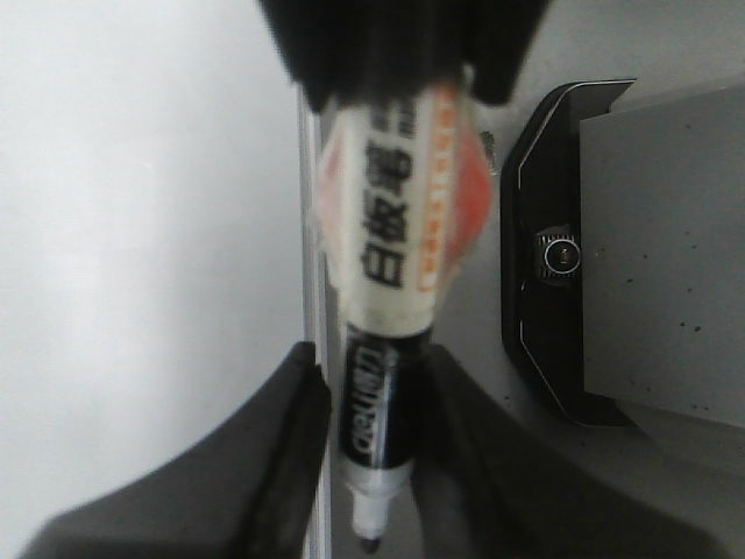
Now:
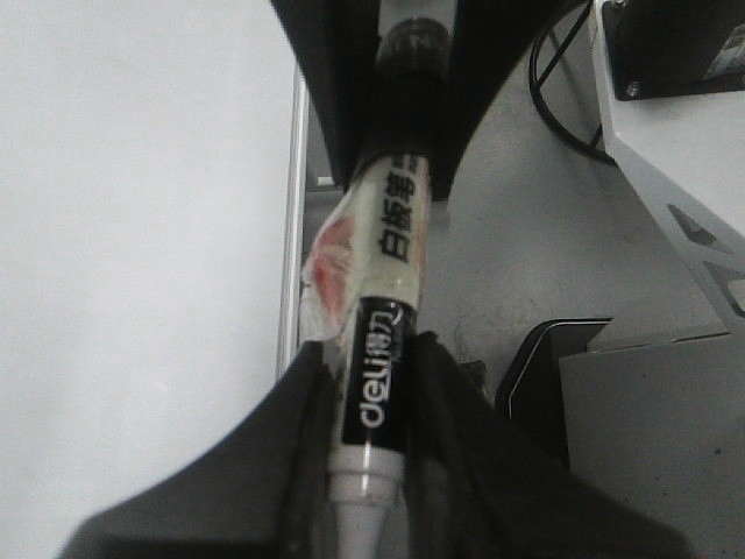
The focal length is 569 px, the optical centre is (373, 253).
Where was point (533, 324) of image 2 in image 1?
[548, 88]
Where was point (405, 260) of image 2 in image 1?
moved
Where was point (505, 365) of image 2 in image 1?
[514, 135]
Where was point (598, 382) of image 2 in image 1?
[628, 139]
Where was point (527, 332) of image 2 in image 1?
[541, 98]
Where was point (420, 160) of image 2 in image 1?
moved
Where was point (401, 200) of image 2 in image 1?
moved
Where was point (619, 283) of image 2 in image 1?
[646, 39]
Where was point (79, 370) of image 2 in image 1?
[50, 85]
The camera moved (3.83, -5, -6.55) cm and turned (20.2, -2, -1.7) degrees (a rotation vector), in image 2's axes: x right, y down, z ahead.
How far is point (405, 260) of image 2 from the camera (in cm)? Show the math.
Match in image 1: it moved, so can't triangulate
Depth: about 12.8 cm
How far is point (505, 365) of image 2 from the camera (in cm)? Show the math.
Match in image 1: (514, 135)
Lens distortion: small
Corrected for the turn = (514, 135) rotated by (-20.2, 2, 1.7) degrees = (535, 342)
Parallax in x = 535 - 505 = 30 px
Pixels from centre = 535 - 373 = 162 px
Depth = (focal length * move right - pixels from centre * move ahead) / parallax = (569 * 3.83 - 162 * (-6.55)) / 30 = (2179.27 - (-1061.1)) / 30 = 3240.37 / 30 = 108.0 cm
